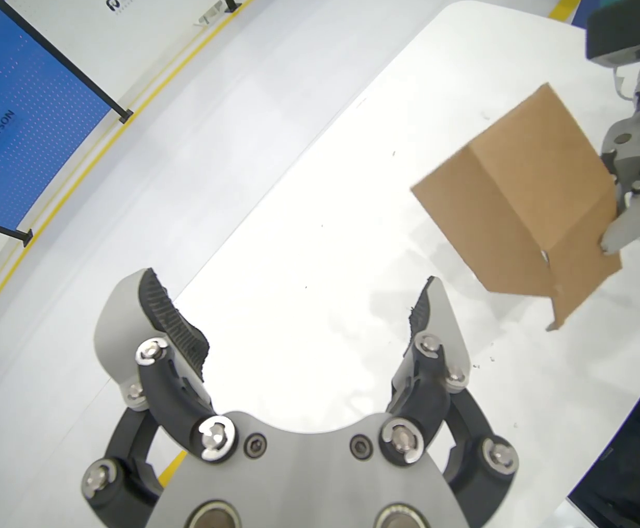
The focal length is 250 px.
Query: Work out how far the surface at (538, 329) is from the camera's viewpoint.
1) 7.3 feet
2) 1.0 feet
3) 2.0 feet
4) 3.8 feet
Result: 2) 1.0 feet
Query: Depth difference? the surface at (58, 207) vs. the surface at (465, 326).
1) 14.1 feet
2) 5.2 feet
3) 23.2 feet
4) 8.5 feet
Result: 2) 5.2 feet
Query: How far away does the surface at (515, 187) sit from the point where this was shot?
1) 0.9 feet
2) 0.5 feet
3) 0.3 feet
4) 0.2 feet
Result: 2) 0.5 feet
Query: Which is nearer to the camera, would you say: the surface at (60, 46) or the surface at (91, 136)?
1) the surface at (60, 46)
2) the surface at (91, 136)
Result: 1) the surface at (60, 46)
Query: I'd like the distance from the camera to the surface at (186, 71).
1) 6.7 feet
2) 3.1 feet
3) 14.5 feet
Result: 1) 6.7 feet
